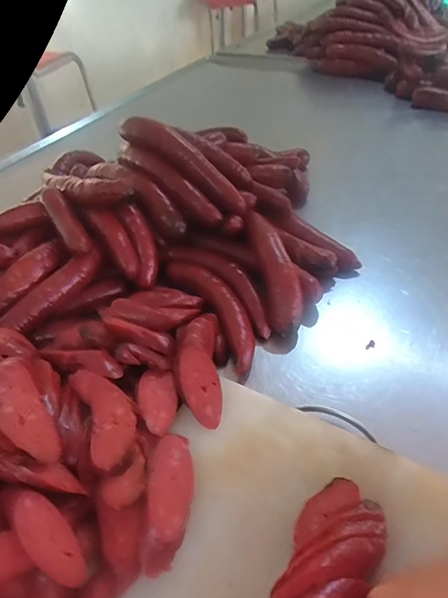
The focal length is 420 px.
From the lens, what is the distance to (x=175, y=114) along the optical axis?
5.899 feet

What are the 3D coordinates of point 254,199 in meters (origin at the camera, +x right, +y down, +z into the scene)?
(0.048, -0.154, 0.650)

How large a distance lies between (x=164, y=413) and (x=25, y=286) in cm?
26.4

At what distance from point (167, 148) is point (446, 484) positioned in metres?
0.542

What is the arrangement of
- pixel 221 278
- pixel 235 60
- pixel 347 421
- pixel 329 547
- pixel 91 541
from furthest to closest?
pixel 235 60 > pixel 221 278 > pixel 347 421 > pixel 91 541 > pixel 329 547

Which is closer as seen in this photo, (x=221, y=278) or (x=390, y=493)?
(x=390, y=493)

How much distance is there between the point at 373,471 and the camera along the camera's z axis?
1.253 ft

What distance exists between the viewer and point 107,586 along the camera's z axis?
1.077ft

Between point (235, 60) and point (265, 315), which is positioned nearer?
point (265, 315)

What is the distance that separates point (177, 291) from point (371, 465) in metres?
0.336

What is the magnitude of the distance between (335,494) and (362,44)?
1386mm

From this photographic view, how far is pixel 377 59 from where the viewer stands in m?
1.269

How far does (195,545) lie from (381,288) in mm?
427

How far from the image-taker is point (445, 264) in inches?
25.20

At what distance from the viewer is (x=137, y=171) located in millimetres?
660

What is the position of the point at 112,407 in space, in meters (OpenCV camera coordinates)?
(-0.108, 0.106, 0.407)

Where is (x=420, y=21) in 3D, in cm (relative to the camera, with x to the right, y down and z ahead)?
(64.2, -90.7, 136.6)

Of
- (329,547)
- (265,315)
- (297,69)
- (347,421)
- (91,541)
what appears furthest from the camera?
(297,69)

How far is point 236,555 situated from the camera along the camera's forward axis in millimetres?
337

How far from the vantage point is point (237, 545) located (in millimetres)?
343

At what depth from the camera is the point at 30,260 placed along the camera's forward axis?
559mm

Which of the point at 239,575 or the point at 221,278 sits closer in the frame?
the point at 239,575

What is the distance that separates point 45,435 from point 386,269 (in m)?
0.516
